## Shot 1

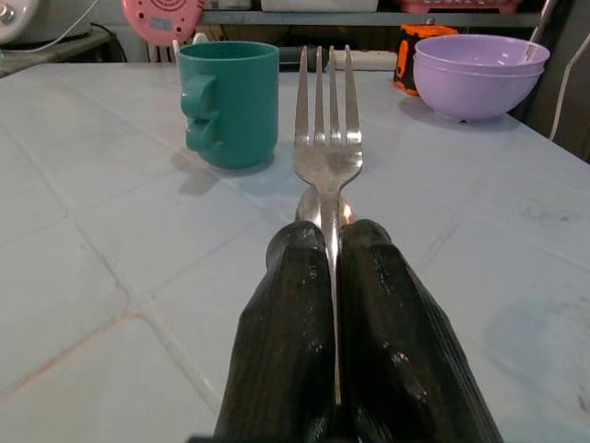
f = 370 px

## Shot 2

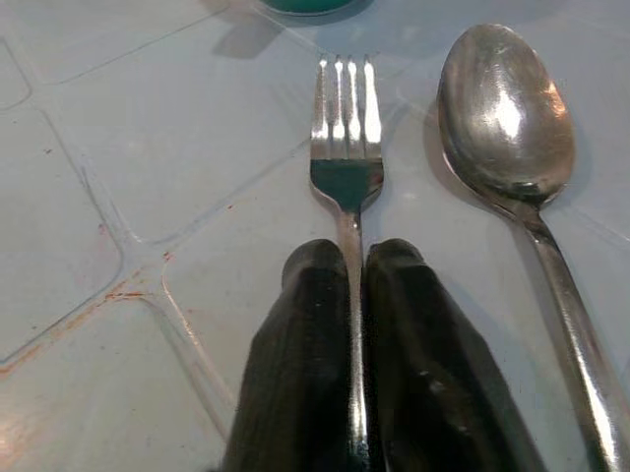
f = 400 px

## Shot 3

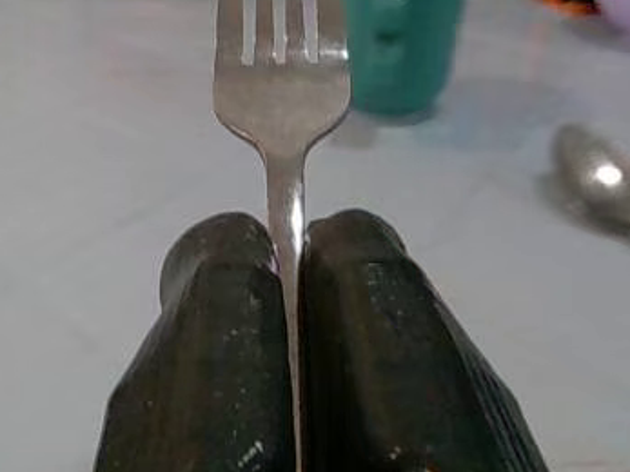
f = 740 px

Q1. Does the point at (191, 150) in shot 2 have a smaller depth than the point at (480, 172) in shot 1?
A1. Yep.

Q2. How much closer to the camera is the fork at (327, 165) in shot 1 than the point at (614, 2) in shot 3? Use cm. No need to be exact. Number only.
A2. 44

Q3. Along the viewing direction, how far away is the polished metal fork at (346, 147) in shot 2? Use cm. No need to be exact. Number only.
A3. 14

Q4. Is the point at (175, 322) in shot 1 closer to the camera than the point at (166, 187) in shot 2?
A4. Nope.

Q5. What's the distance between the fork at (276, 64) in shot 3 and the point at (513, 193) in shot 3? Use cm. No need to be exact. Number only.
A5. 23

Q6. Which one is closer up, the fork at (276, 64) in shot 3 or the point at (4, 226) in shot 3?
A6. fork at (276, 64) in shot 3

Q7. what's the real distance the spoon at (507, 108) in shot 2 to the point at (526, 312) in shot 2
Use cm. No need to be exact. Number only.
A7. 6

